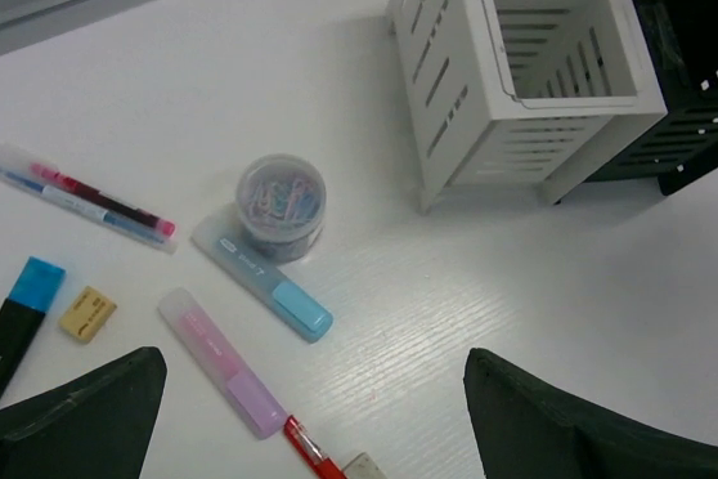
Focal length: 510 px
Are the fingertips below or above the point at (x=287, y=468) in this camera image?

Above

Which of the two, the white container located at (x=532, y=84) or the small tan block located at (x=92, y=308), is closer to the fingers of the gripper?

The small tan block

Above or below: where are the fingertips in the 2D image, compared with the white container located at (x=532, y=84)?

Below

